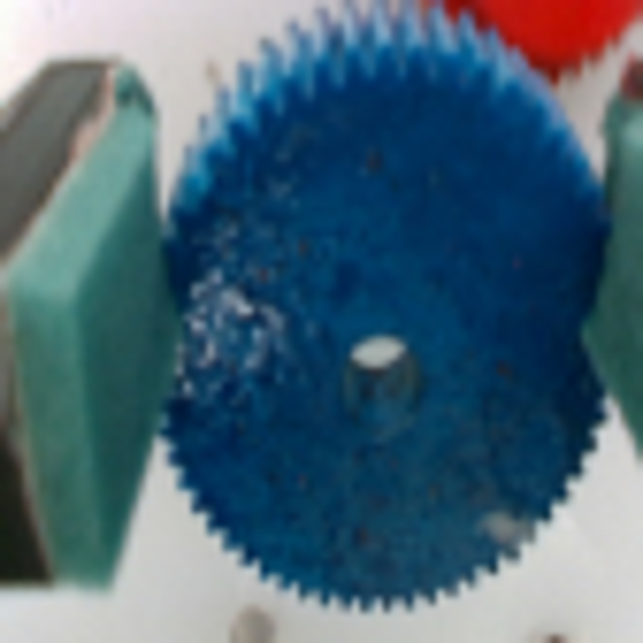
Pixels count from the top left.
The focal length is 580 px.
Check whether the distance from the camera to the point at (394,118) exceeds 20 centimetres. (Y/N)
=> N
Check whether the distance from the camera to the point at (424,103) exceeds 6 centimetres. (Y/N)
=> Y
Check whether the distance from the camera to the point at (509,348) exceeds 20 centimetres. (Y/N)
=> N
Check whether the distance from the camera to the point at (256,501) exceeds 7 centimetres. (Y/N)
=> Y
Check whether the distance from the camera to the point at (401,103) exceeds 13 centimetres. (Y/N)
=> N
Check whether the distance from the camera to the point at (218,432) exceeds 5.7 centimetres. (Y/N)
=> Y
